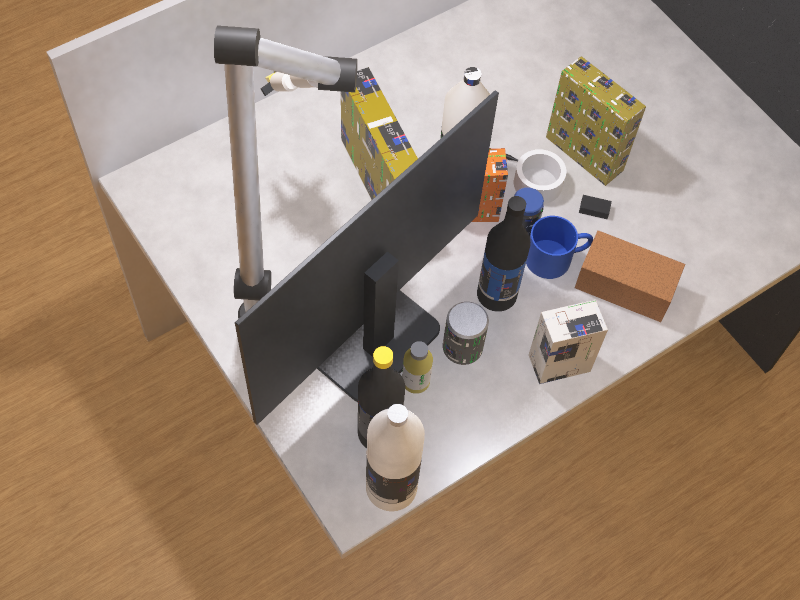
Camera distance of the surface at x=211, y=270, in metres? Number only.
2.14
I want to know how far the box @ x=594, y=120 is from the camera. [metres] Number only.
2.16
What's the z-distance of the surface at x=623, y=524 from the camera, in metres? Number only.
2.64
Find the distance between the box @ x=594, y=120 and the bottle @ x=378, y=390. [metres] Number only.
0.73
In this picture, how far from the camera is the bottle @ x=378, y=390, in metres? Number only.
1.79
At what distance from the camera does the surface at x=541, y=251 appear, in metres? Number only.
2.09
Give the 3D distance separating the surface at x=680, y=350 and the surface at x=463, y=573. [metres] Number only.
0.80
